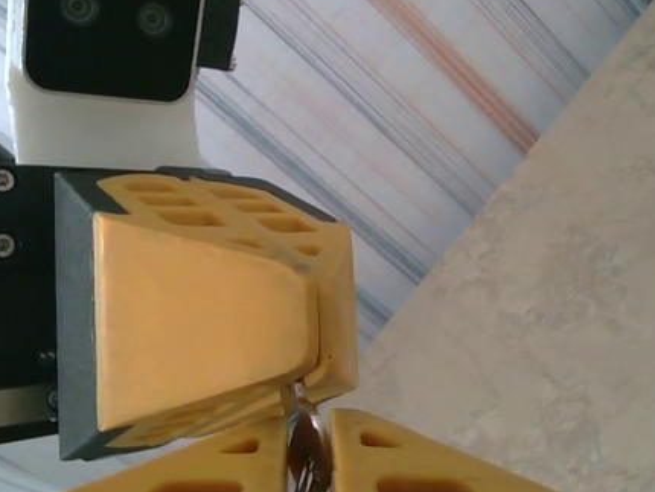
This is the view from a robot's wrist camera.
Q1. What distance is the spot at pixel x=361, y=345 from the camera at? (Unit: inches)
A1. roughly 31 in

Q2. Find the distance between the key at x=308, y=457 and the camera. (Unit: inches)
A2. roughly 3 in

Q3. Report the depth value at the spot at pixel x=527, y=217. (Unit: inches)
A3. roughly 25 in

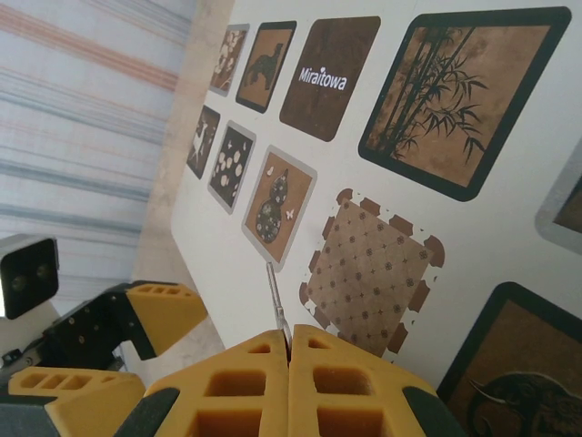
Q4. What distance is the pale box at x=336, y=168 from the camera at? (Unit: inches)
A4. roughly 4 in

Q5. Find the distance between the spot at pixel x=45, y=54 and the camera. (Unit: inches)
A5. roughly 23 in

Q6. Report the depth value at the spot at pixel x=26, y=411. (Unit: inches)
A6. roughly 6 in

